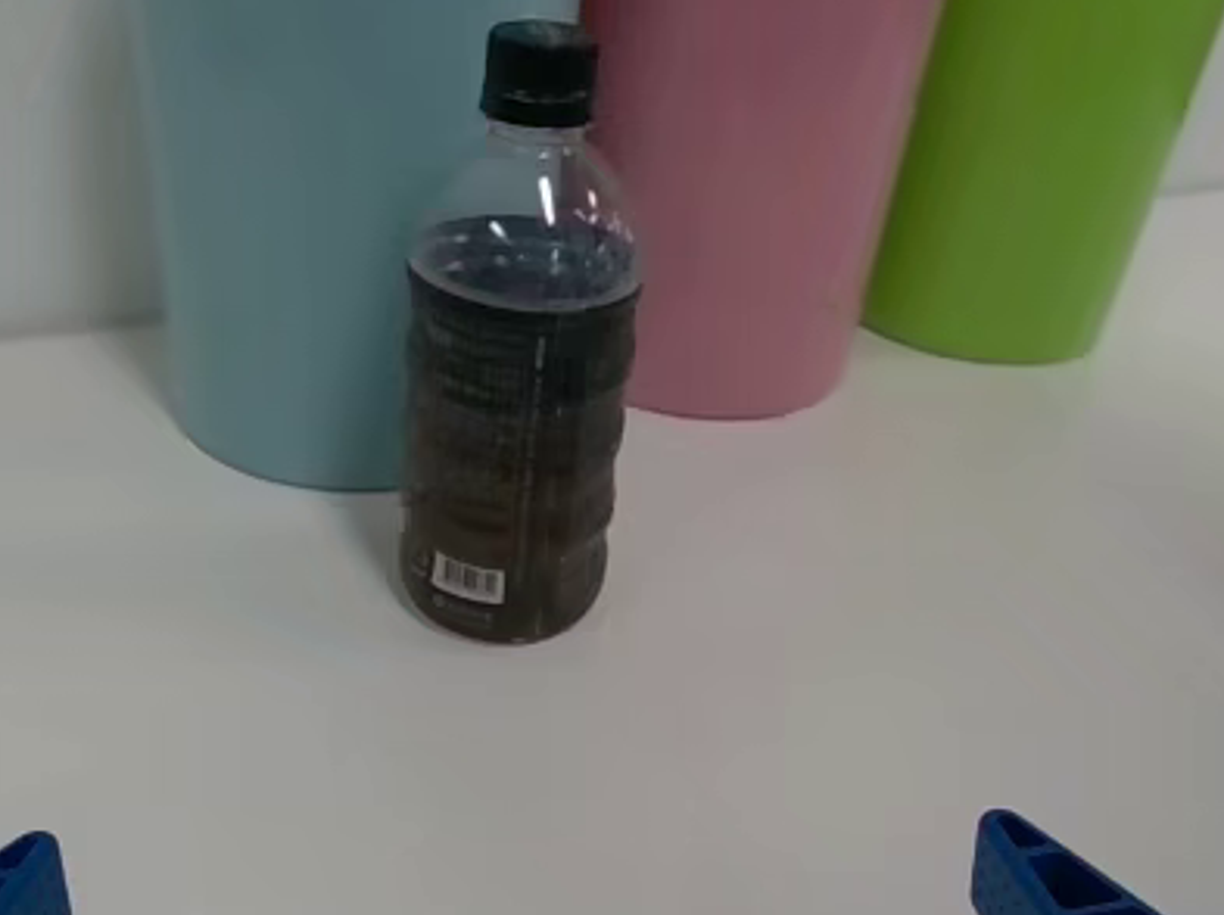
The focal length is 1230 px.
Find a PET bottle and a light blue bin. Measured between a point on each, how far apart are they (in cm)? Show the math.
PET bottle: pixel (515, 412), depth ≈ 34.6 cm
Light blue bin: pixel (331, 104), depth ≈ 38.1 cm
Difference across the image ≈ 11.5 cm
Depth difference = 38.1 - 34.6 = 3.5 cm
Straight-line distance = √(difference across the image² + depth difference²) = √(11.5² + 3.5²) = 12.0 cm
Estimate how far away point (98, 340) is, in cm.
55.0
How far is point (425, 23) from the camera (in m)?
0.370
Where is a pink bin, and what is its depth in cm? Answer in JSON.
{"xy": [773, 88], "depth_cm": 45.0}
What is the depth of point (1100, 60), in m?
0.515
